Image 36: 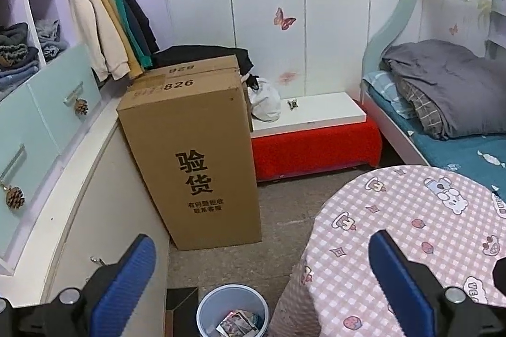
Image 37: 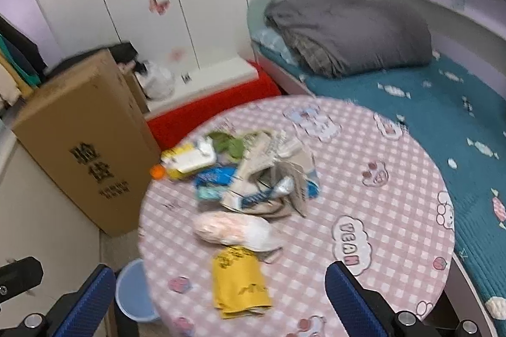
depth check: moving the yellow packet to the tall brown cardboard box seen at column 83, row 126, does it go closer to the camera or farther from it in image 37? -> Farther
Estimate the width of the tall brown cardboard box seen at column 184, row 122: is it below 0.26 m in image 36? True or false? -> False
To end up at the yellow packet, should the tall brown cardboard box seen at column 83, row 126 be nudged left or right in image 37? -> Right
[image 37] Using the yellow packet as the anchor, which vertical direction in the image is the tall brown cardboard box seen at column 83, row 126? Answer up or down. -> Up
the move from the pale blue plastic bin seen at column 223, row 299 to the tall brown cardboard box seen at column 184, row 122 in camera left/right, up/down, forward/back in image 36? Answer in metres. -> Left by 0.118 m / up by 0.642 m / back by 0.031 m
